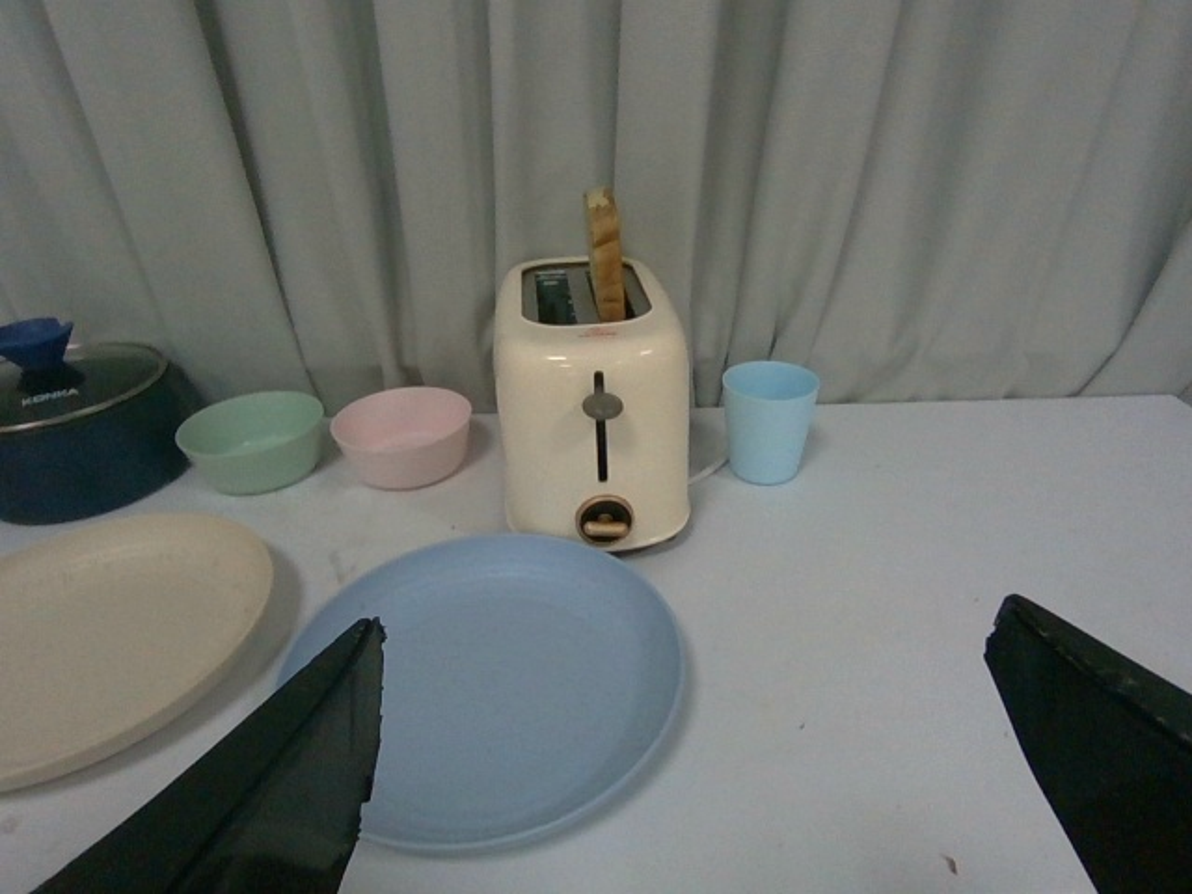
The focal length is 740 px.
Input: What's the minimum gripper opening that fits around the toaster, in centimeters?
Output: 12.8cm
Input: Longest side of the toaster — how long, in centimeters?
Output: 18.1cm
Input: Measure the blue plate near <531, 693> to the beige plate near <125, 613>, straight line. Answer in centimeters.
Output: 28.4cm
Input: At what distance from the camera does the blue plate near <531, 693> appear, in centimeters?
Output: 42.1cm
